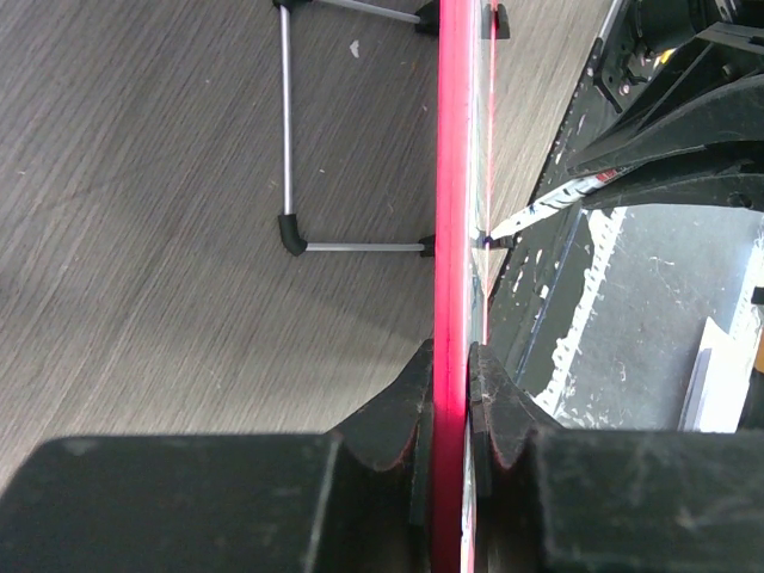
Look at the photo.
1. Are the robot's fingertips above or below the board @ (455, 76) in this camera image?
below
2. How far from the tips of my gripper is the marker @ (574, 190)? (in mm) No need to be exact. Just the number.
130
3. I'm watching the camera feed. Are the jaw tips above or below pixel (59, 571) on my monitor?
above
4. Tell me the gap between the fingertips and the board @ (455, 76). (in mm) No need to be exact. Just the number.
78
